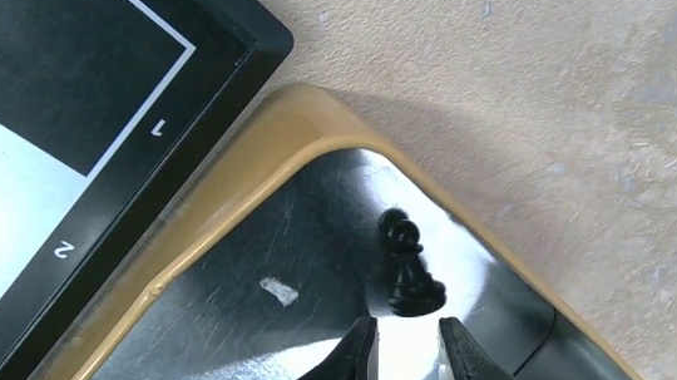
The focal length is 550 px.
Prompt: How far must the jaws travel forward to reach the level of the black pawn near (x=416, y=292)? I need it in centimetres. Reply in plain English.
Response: The forward distance from the fingertips along the gripper's pointing direction to the black pawn near (x=416, y=292) is 1 centimetre.

